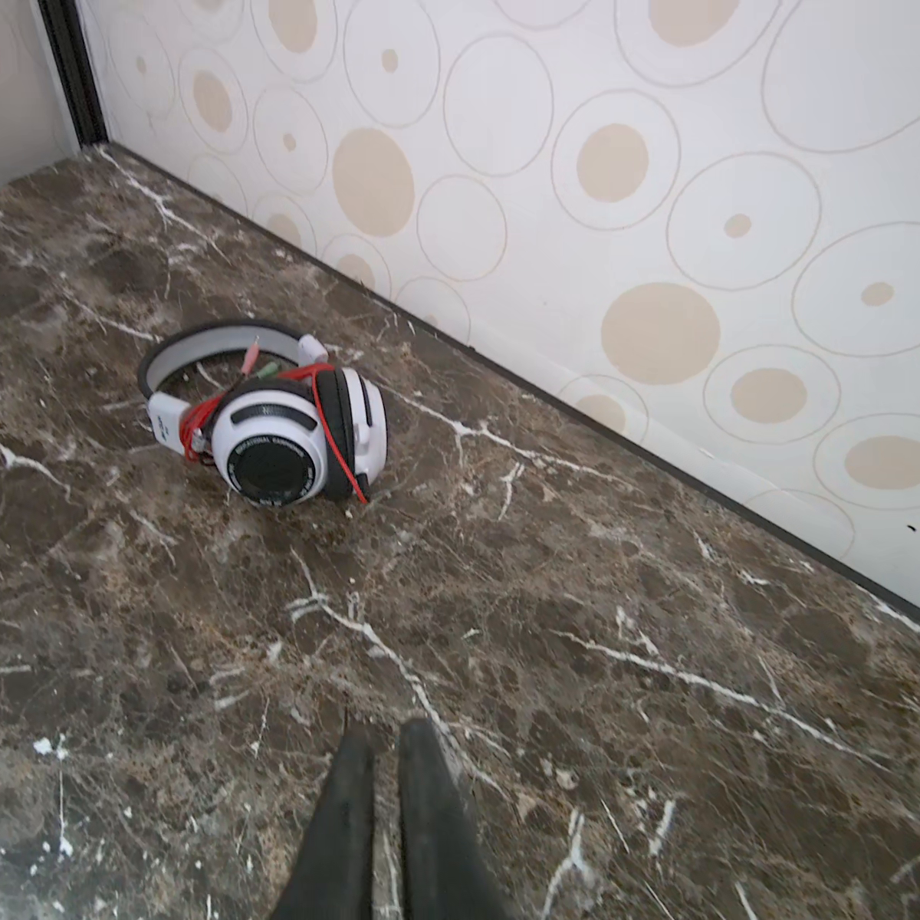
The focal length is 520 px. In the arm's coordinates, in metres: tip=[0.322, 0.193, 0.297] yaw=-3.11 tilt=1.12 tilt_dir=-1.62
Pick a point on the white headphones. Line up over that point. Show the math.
White headphones: pixel (294, 432)
Spot straight below the gripper: (308, 835)
Offset right in the picture ≈ -0.033 m
Offset up in the picture ≈ 0.222 m
Picture right, in the arm's axes = (cos(yaw), sin(yaw)) = (cos(-3.11), sin(-3.11)) = (-1.000, -0.032)
Picture up, in the arm's axes = (-sin(yaw), cos(yaw)) = (0.032, -1.000)
Move = offset right × picture right + offset up × picture up = -0.033 × (-1.000, -0.032) + 0.222 × (0.032, -1.000) = (0.040, -0.221) m
Goal = tip + move = (0.322, 0.193) + (0.040, -0.221) = (0.362, -0.028) m
Distance to move = √(0.040² + (-0.221)²) = 0.225 m
Lined up before moving (within 0.02 m)? 0.225 ≥ 0.02, so no
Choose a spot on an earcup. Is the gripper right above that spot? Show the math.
Earcup: pixel (330, 378)
Spot straight below the gripper: (308, 835)
Offset right in the picture ≈ -0.011 m (as if seen from straight overhead; perspective puts the point's pixel right of the landing spot)
Offset up in the picture ≈ 0.268 m
Picture right, in the arm's axes = (cos(yaw), sin(yaw)) = (cos(-3.11), sin(-3.11)) = (-1.000, -0.032)
Picture up, in the arm's axes = (-sin(yaw), cos(yaw)) = (0.032, -1.000)
Move = offset right × picture right + offset up × picture up = -0.011 × (-1.000, -0.032) + 0.268 × (0.032, -1.000) = (0.020, -0.268) m
Goal = tip + move = (0.322, 0.193) + (0.020, -0.268) = (0.342, -0.075) m
Distance to move = √(0.020² + (-0.268)²) = 0.269 m
Lined up (within 0.02 m)? 0.269 ≥ 0.02, so no
